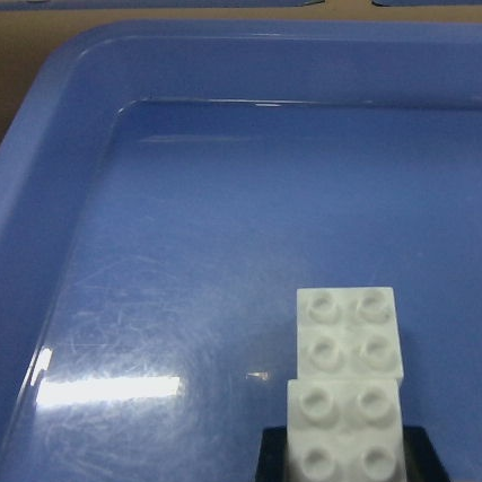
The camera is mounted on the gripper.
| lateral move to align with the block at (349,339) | 0.2 cm right |
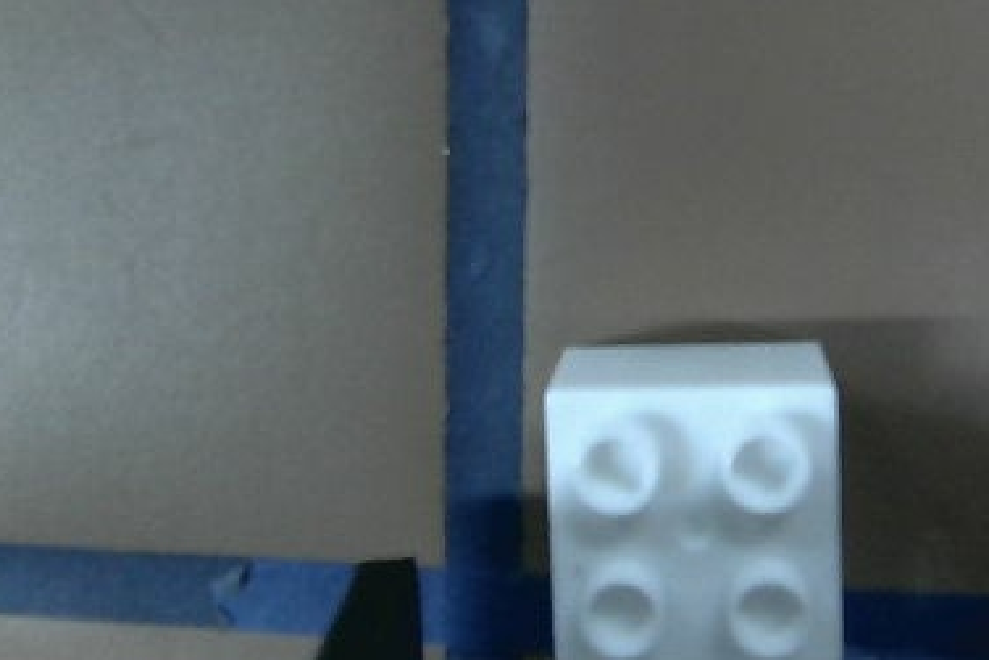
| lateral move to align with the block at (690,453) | 0.5 cm left |
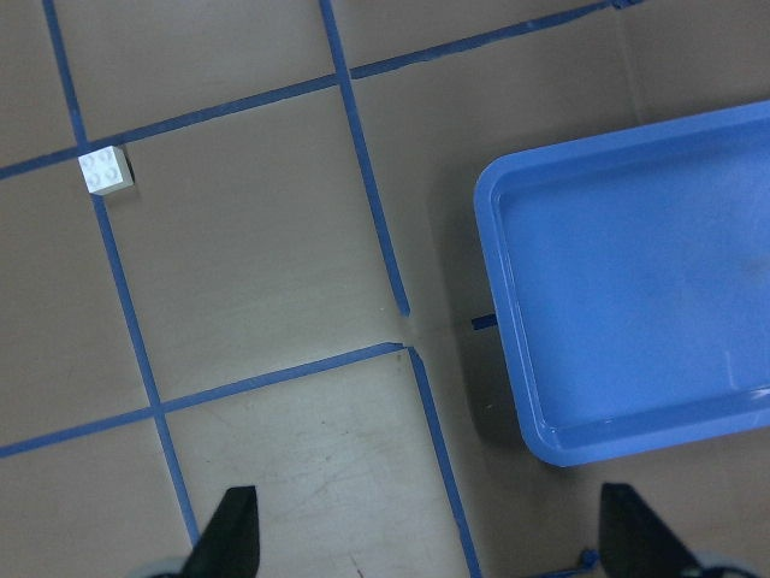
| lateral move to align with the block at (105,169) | 26.0 cm left |
